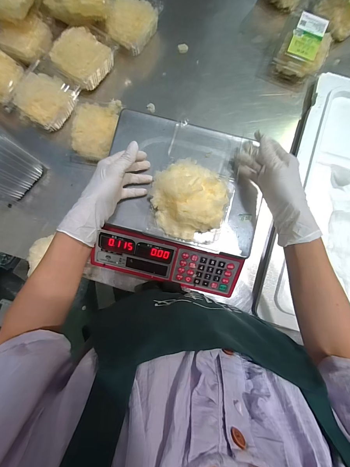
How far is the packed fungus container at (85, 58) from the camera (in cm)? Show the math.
Edges: (58, 37), (105, 77)
Real size ≈ 13.9 cm
Apparent size = √((105 - 58)² + (77 - 37)²) = 62 px
Focal length ≈ 230 px
Depth = focal length · real size / apparent size = 230 · 13.9 / 62 = 51.6 cm
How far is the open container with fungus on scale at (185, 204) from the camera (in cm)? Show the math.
Edges: (187, 158), (187, 241)
Real size ≈ 13.6 cm
Apparent size = 241 - 158 = 83 px
Depth = focal length · real size / apparent size = 230 · 13.6 / 83 = 37.7 cm
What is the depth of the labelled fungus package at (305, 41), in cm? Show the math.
Edges: (316, 15), (291, 79)
Real size ≈ 15.6 cm
Apparent size = √((316 - 291)² + (79 - 15)²) = 69 px
Depth = focal length · real size / apparent size = 230 · 15.6 / 69 = 52.0 cm
